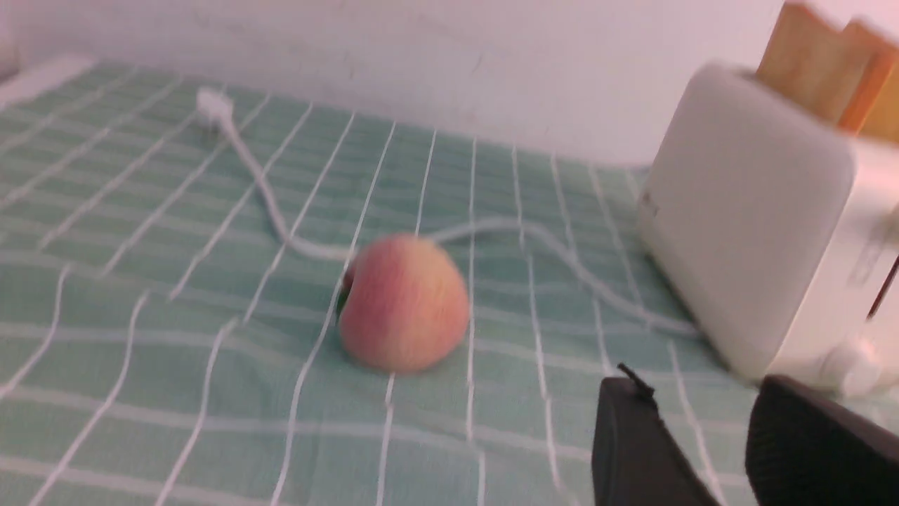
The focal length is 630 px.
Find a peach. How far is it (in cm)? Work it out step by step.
Pixel: (404, 301)
Endpoints: (404, 233), (404, 374)
Apparent span = 374 − 233 = 141 px
Physical span ≈ 7.9 cm
Distance from the camera = focal length × physical span / apparent span = 630 × 7.9 / 141 = 35.3 cm
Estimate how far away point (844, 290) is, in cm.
39.0
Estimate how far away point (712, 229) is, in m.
0.46
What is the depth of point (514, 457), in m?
0.33
